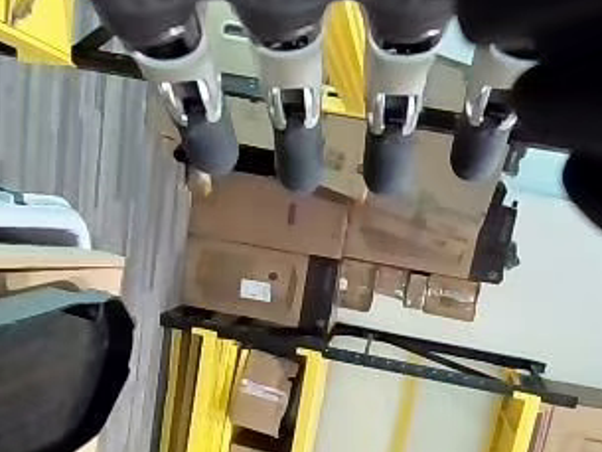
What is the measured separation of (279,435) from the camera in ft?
6.552

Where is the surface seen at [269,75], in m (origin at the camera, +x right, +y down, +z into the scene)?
(-0.007, -0.032, 0.143)

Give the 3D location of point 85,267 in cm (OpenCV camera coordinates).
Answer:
(-17.1, 3.4, 49.7)

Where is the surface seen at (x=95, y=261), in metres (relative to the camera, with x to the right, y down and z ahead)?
(-0.170, 0.031, 0.518)

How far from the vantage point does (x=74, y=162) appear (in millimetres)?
1410

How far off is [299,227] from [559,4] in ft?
6.315

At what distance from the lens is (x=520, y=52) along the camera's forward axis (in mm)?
87

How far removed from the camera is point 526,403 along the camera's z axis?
185.2 centimetres

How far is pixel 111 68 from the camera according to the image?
1.013 m

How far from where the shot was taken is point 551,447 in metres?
1.887

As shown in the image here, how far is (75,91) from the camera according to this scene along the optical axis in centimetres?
139.4

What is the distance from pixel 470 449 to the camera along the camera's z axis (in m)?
2.142

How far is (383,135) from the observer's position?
0.536 ft
